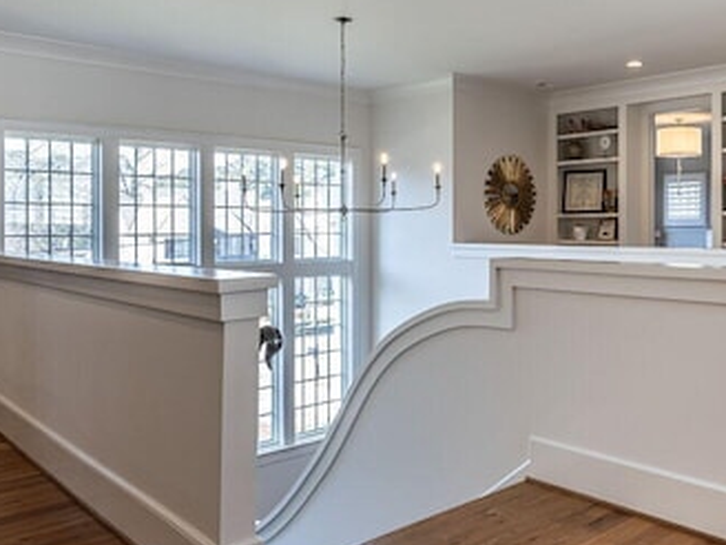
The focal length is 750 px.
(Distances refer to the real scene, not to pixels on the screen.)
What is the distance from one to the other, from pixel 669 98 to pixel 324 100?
3.28 metres

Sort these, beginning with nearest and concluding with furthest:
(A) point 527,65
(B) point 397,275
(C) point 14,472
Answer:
1. (C) point 14,472
2. (A) point 527,65
3. (B) point 397,275

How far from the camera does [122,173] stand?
6.41 meters

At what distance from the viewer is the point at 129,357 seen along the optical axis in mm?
2820

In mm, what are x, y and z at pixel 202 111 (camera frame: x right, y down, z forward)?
(-1346, -1399, 6682)

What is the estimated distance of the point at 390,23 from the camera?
4.94 metres

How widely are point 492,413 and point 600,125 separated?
15.5 ft

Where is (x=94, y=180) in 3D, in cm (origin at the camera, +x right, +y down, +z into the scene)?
(-209, -75, 635)

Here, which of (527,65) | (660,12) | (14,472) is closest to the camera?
(14,472)

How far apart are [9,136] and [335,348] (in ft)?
11.0

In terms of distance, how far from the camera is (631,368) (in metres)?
2.77

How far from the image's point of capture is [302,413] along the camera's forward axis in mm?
7344

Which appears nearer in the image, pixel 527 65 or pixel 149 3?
pixel 149 3

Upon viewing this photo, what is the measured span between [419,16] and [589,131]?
10.2 ft

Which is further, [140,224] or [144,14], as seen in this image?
[140,224]

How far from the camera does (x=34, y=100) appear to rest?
5.93 metres

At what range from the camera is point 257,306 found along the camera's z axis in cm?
226

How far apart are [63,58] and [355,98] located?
266cm

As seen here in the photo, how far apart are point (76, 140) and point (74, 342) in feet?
11.0

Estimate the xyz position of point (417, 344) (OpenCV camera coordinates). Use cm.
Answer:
(29, 37, 391)

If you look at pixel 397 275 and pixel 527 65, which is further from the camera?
pixel 397 275

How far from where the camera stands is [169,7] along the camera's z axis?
15.7 feet

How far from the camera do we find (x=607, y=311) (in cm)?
284
